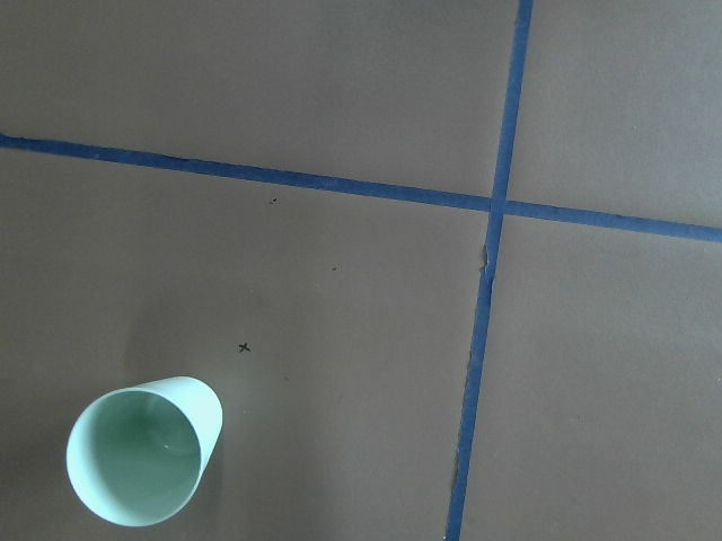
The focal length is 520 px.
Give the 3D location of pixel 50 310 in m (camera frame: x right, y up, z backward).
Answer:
(-0.221, -0.030, -0.369)

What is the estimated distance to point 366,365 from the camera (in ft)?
1.22

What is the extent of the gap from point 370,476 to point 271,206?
205 millimetres

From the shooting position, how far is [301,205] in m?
0.37

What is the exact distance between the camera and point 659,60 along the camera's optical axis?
37.2 centimetres

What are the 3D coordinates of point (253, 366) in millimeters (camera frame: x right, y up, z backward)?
(-78, -70, -371)

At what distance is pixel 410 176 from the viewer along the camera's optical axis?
0.37m

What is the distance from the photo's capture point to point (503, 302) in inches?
14.68

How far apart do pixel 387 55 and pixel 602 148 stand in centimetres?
16.7

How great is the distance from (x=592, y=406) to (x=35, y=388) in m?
0.40

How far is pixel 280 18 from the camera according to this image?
369 mm

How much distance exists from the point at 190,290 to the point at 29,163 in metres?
0.14

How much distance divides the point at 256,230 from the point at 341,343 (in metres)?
0.10

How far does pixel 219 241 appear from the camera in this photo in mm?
370

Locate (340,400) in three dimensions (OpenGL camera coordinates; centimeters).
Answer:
(-1.6, -9.4, -37.2)

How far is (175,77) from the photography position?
36.9 cm

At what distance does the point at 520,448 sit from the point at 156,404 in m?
0.26

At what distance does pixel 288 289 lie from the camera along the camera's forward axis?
1.217 feet
